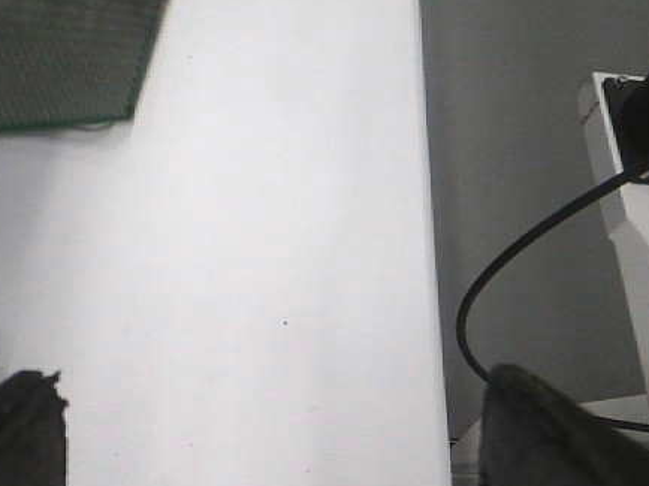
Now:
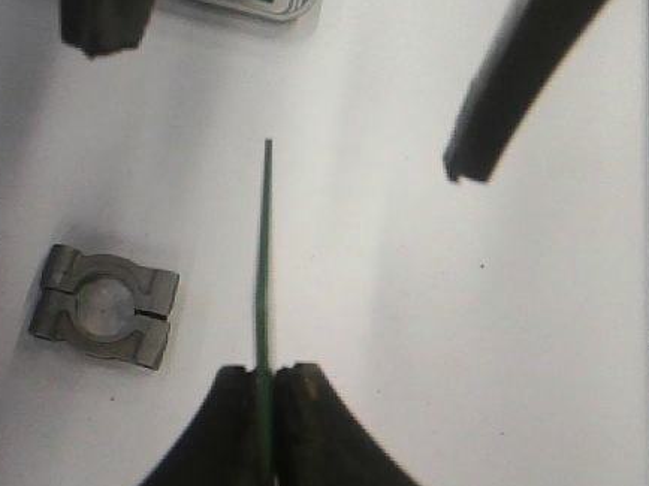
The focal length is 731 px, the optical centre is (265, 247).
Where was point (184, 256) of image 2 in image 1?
[6, 338]
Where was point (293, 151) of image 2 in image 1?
[111, 238]
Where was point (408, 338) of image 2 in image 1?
[220, 394]
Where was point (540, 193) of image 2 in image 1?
[337, 256]
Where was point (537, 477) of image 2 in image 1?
out of view
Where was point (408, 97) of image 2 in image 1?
[216, 184]
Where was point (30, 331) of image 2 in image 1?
out of view
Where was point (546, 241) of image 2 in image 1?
[344, 297]
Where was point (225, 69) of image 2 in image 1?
[47, 173]
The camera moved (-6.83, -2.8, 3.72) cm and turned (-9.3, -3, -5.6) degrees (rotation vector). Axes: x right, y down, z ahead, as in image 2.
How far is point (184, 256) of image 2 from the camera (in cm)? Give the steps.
Match in image 1: (6, 338)
Lens distortion: small
Corrected for the turn = (6, 338) rotated by (9.3, 3, 5.6) degrees = (48, 195)
Shift in x = 48 - 184 = -136 px
Pixels from centre = 48 - 265 = -217 px
Depth = (focal length * move right - pixels from centre * move ahead) / shift = (731 * (-6.83) - (-217) * 3.72) / (-136) = (-4992.73 - (-807.24)) / (-136) = -4185.49 / (-136) = 30.8 cm
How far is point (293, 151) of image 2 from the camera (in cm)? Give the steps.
Match in image 1: (111, 238)
Lens distortion: small
Corrected for the turn = (111, 238) rotated by (9.3, 3, 5.6) degrees = (156, 106)
Shift in x = 156 - 293 = -137 px
Pixels from centre = 156 - 265 = -109 px
Depth = (focal length * move right - pixels from centre * move ahead) / shift = (731 * (-6.83) - (-109) * 3.72) / (-137) = (-4992.73 - (-405.48)) / (-137) = -4587.25 / (-137) = 33.5 cm
